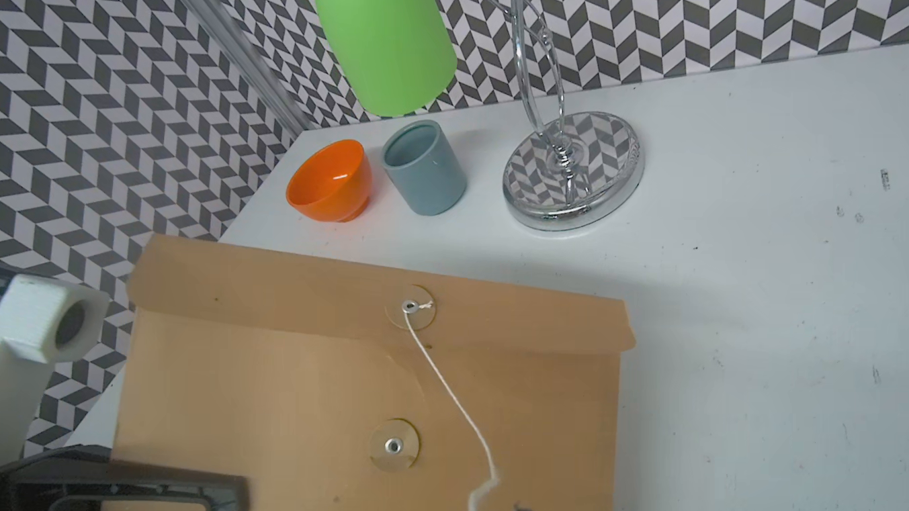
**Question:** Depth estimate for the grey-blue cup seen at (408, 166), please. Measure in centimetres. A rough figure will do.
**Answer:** approximately 47 centimetres

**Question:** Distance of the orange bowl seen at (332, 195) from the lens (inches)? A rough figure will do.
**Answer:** approximately 21 inches

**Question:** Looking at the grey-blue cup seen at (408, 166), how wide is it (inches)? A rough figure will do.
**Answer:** approximately 3 inches

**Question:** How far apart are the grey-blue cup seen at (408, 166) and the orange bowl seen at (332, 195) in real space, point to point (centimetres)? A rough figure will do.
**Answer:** approximately 12 centimetres

